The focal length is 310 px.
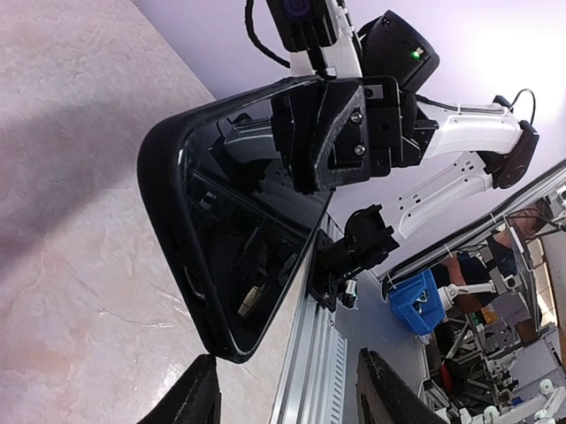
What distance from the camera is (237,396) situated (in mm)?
267

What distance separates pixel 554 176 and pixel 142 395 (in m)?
0.922

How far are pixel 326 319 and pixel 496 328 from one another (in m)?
3.817

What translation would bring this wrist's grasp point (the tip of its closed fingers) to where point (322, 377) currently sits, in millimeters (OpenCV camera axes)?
(51, 175, 290)

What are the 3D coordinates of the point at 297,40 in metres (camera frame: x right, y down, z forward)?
(0.008, -0.105, 0.170)

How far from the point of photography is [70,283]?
0.653 feet

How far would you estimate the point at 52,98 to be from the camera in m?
0.261

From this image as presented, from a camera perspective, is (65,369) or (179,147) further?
(65,369)

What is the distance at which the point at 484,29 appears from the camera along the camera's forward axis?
49.6 cm

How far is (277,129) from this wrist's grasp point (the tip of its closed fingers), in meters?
0.084

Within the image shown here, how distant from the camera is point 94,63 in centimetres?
34.5

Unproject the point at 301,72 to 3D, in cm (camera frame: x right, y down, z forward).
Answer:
(1.2, -9.8, 20.4)

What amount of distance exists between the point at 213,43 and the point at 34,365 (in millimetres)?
687

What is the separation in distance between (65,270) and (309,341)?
33.0 centimetres

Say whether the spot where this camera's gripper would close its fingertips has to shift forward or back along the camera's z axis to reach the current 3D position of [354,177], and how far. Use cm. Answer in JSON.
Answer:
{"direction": "forward", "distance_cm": 8.8}

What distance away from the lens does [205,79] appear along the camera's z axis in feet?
2.186

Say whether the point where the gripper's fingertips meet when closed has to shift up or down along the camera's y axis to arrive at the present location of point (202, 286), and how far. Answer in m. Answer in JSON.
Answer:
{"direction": "up", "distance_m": 0.033}

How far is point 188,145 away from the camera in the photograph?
6.2 centimetres

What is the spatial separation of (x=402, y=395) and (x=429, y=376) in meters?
0.897

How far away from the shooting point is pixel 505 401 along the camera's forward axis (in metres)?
2.218

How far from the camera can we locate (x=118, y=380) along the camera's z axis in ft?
0.618

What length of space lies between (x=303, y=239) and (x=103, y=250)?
0.198 meters

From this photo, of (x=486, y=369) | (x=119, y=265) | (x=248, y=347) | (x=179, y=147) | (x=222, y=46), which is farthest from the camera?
(x=486, y=369)

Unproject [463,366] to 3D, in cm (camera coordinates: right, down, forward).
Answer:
(208.2, 177.9, 290.3)

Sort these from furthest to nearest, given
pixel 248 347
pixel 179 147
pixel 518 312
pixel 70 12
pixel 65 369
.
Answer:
pixel 518 312 → pixel 70 12 → pixel 65 369 → pixel 248 347 → pixel 179 147

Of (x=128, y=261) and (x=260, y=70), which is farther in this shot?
(x=260, y=70)

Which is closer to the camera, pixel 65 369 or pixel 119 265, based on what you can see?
pixel 65 369
